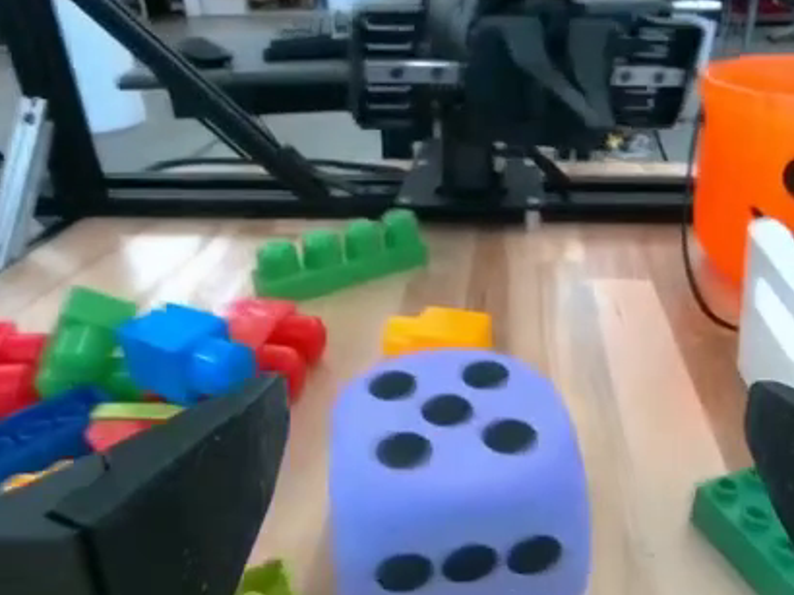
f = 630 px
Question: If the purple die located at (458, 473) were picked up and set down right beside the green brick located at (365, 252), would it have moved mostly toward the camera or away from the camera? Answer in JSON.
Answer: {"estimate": "away from the camera"}

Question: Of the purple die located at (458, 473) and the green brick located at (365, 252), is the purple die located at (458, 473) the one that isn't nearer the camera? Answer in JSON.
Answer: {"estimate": "no"}

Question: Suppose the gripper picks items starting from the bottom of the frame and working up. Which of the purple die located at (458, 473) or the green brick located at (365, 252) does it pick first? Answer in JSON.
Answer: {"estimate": "the purple die"}

